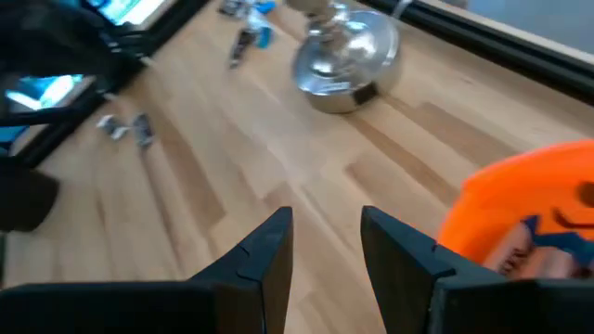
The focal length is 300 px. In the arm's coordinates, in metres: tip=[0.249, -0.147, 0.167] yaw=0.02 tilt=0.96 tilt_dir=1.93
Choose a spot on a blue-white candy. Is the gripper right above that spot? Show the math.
Blue-white candy: at (557, 241)
Where the gripper would land: (406, 287)
Offset right in the image ≈ 0.104 m
Offset up in the image ≈ 0.017 m
Image right, in the arm's axes = (cos(yaw), sin(yaw)) = (cos(0.02), sin(0.02)) = (1.000, 0.020)
Image up, in the arm's axes = (-sin(yaw), cos(yaw)) = (-0.020, 1.000)
Move = offset right · image right + offset up · image up = 0.104 · (1.000, 0.020) + 0.017 · (-0.020, 1.000) = (0.104, 0.019) m
Goal = tip + move = (0.249, -0.147) + (0.104, 0.019) = (0.353, -0.128) m
Length of the move = √(0.104² + 0.019²) = 0.106 m
Lined up (within 0.02 m)? 0.106 ≥ 0.02, so no
